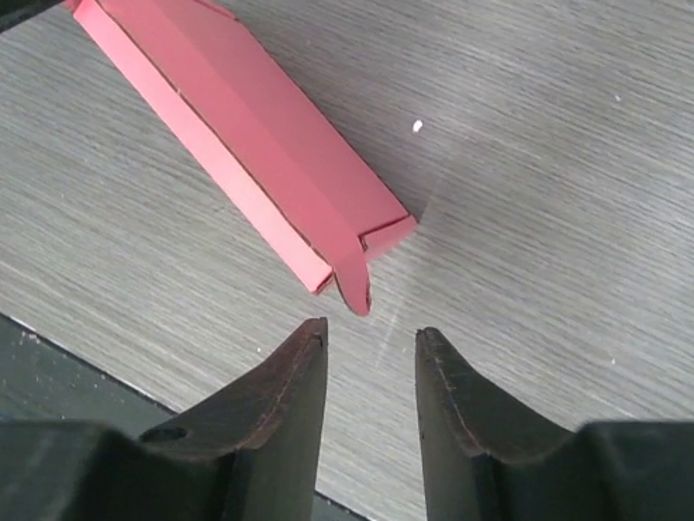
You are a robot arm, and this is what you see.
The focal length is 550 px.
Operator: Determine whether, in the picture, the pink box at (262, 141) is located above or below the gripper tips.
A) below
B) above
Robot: B)
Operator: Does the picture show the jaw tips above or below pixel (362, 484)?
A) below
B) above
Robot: B)
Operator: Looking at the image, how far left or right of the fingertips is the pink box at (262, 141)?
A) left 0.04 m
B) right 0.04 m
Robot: A)
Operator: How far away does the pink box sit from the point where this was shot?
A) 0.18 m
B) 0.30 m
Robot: A)
